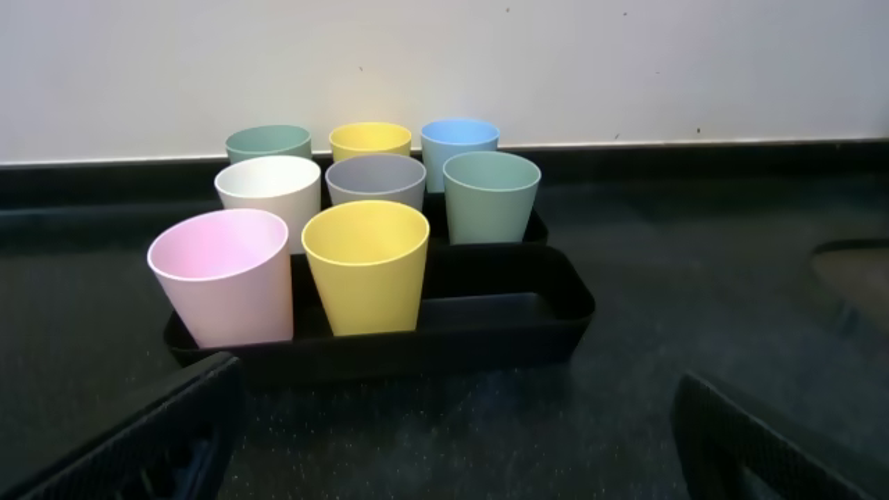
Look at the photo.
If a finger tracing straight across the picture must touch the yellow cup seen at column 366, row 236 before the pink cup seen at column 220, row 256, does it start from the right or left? Right
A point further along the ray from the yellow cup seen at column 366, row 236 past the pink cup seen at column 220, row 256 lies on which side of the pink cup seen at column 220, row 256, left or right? Left
